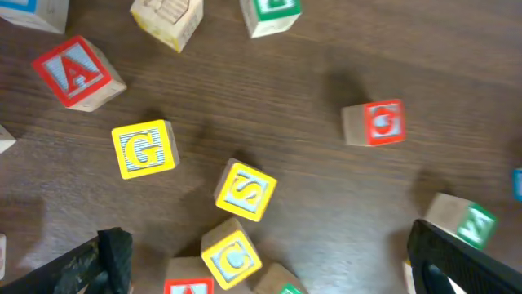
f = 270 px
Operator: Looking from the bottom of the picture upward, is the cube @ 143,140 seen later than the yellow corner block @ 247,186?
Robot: yes
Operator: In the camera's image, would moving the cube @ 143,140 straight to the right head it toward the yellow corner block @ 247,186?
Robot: yes
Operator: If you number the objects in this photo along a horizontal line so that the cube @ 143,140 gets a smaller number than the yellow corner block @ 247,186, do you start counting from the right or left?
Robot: left
